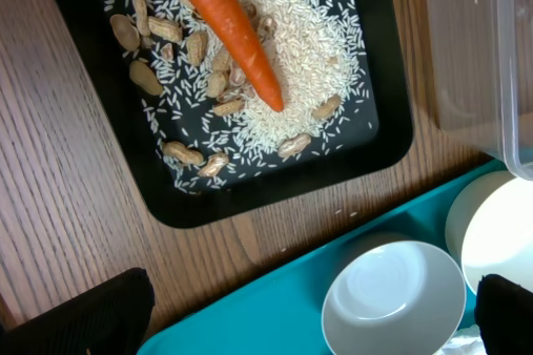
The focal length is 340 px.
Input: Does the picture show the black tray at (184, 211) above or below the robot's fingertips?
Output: Above.
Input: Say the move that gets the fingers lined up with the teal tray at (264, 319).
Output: 45 millimeters to the left; 182 millimeters down.
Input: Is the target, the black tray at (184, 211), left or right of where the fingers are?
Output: Left.
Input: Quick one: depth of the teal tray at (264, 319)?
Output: About 301 millimeters.
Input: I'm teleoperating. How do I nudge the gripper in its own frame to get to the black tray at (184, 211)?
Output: 93 millimeters to the left; 63 millimeters down; 133 millimeters forward.
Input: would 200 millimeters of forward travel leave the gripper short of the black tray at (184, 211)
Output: Nope.
